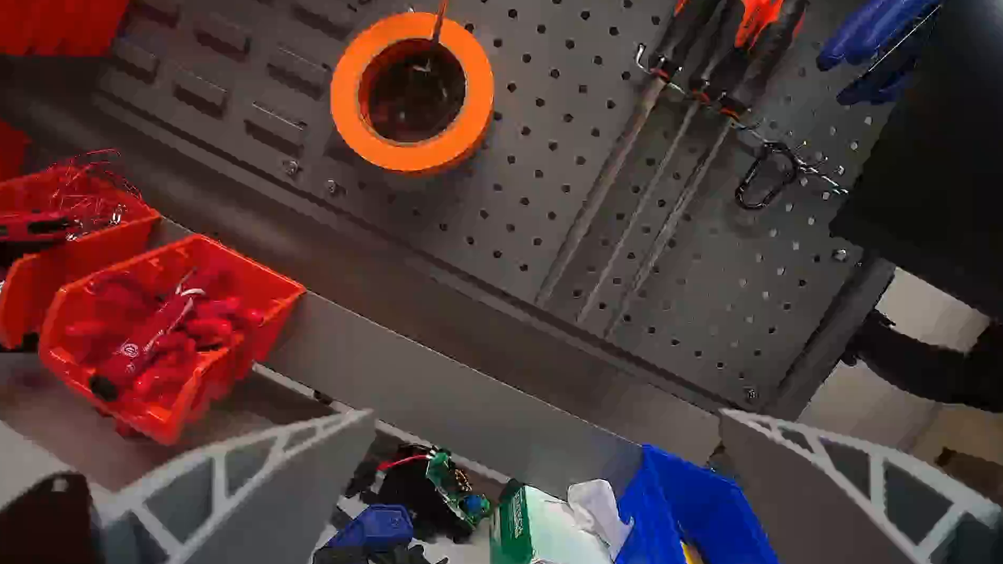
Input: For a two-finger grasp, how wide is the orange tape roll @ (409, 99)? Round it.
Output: Edge to edge, the orange tape roll @ (409, 99) spans 12 cm.
